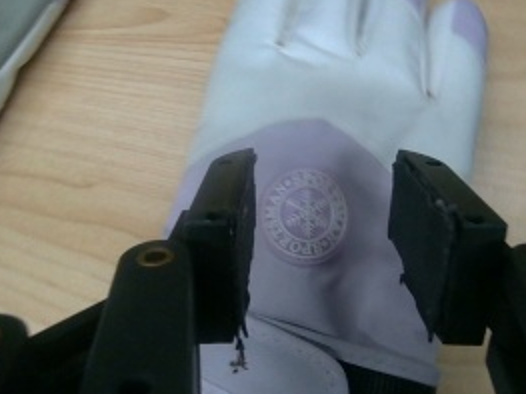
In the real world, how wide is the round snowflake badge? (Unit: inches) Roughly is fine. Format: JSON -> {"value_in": 1}
